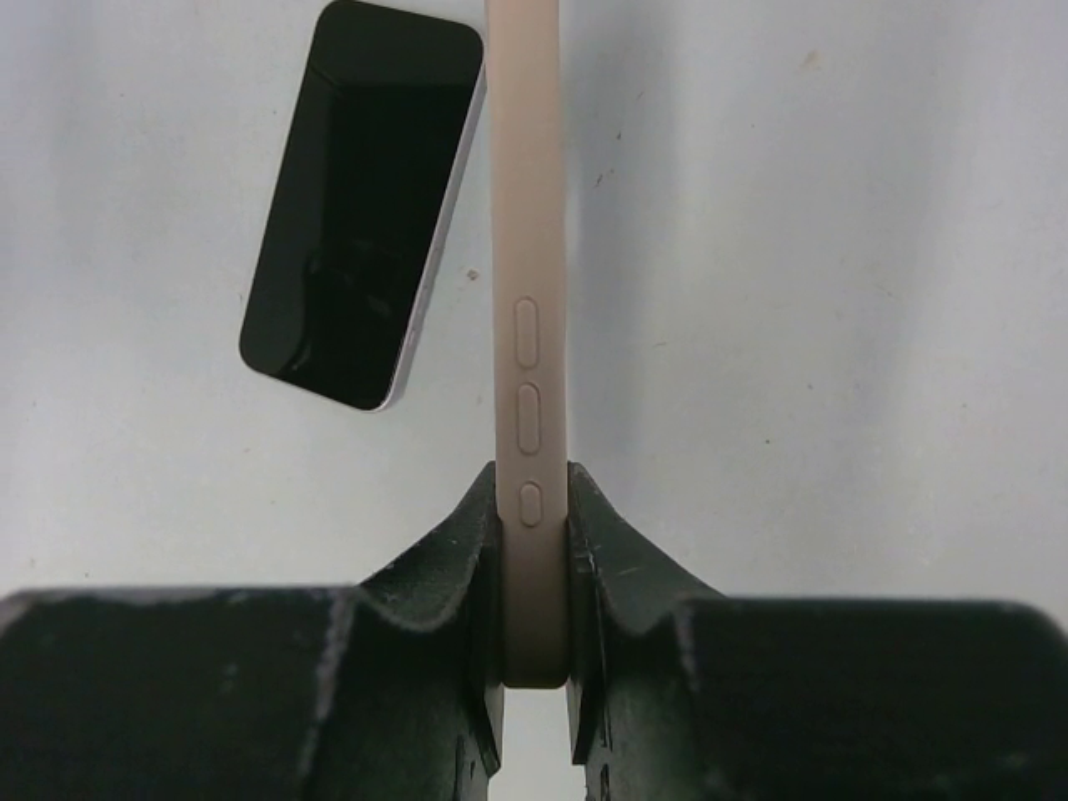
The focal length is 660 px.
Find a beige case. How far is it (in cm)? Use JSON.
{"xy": [524, 25], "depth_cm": 11.5}
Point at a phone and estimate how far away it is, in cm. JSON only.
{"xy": [394, 87], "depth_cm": 23.7}
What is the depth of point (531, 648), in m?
0.111
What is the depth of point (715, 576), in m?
0.229
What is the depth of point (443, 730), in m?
0.062
